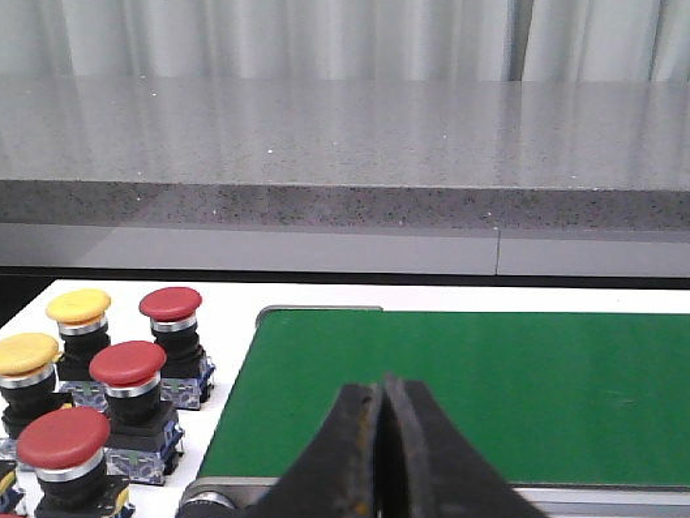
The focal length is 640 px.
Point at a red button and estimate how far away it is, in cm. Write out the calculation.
Position in the image: (61, 440)
Edge pixels: (20, 438), (107, 438)
Apparent size = 107 - 20 = 87 px
Real size ~ 3.7 cm
Depth = focal length * real size / apparent size = 640 * 3.7 / 87 = 27.2 cm
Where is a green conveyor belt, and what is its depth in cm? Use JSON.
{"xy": [581, 398], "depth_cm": 32.2}
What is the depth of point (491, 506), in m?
0.075
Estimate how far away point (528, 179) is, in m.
0.568
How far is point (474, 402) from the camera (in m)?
0.319
